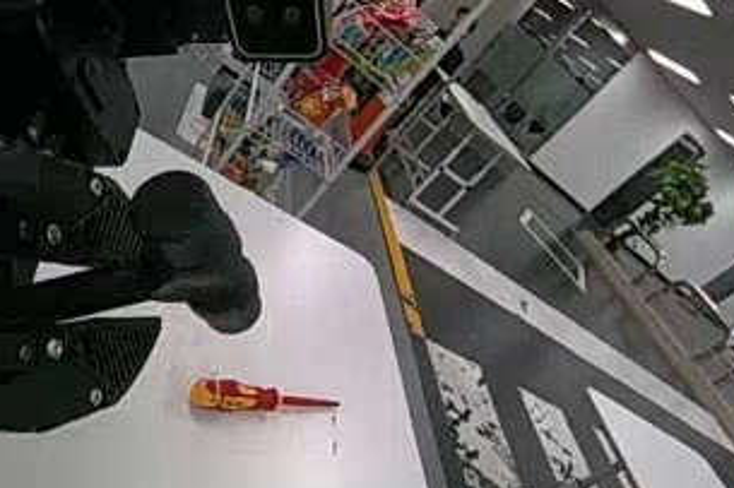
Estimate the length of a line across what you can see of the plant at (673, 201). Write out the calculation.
Actual size ≈ 79.2 cm
Edge pixels: (667, 165), (677, 224)
Apparent size = √((677 - 667)² + (224 - 165)²) = 60 px
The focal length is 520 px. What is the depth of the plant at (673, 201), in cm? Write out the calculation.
Distance = focal length × actual size / apparent size = 520 × 79.2 / 60 = 686.4 cm
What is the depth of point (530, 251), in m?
5.260
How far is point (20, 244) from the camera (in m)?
0.131
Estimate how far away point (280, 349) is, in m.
0.632
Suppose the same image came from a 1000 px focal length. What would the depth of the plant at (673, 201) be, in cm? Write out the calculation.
Distance = focal length × actual size / apparent size = 1000 × 79.2 / 60 = 1320.0 cm
